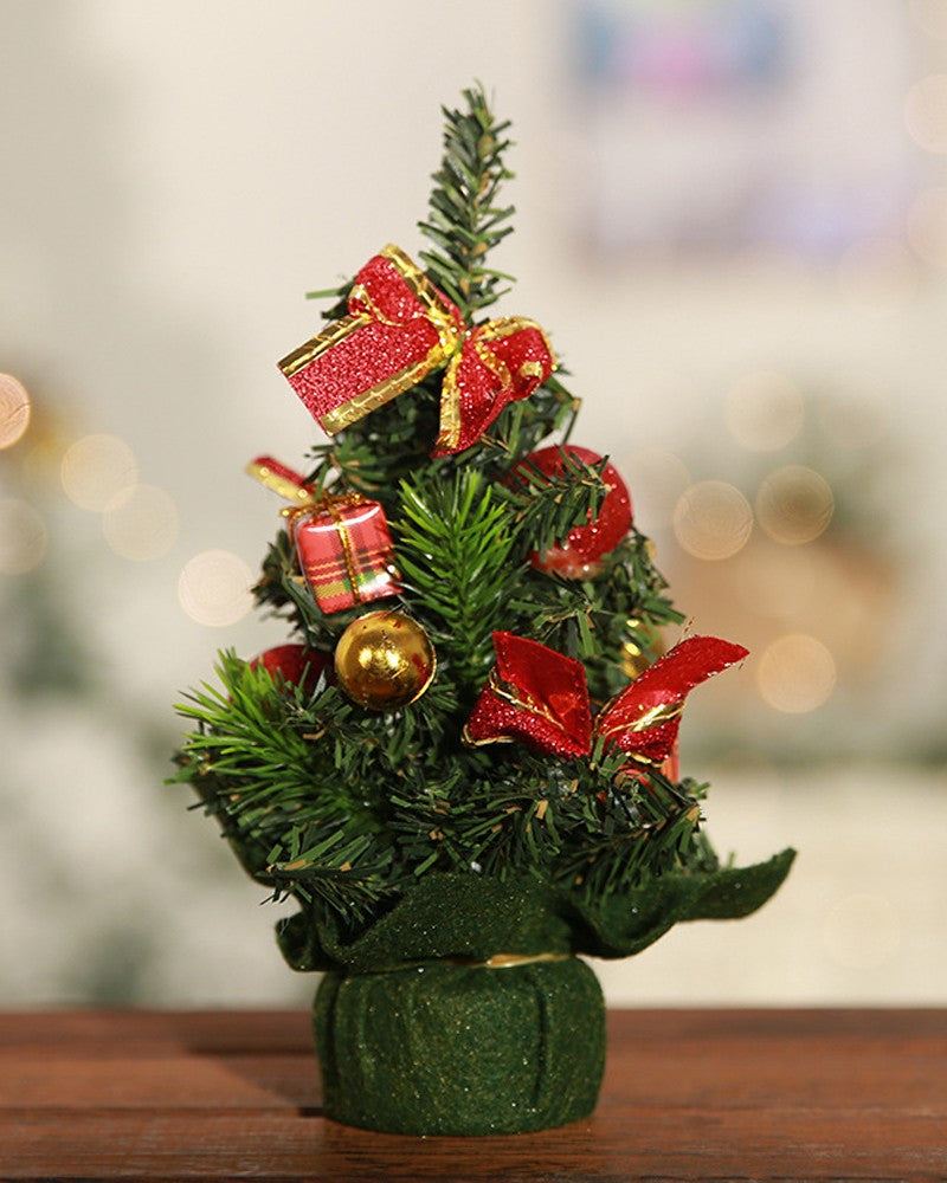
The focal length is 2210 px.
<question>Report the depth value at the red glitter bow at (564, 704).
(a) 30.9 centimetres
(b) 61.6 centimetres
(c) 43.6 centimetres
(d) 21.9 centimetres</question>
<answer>(c)</answer>
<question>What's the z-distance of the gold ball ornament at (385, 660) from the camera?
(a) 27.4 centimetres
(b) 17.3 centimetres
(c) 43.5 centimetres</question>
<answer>(c)</answer>
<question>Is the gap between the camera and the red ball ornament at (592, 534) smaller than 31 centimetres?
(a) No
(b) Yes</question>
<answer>(a)</answer>
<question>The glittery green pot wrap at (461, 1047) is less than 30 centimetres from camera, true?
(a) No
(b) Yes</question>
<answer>(a)</answer>
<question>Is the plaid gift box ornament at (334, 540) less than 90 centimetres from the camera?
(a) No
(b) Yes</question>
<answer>(b)</answer>
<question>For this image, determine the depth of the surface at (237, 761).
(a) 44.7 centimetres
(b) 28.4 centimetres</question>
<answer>(a)</answer>
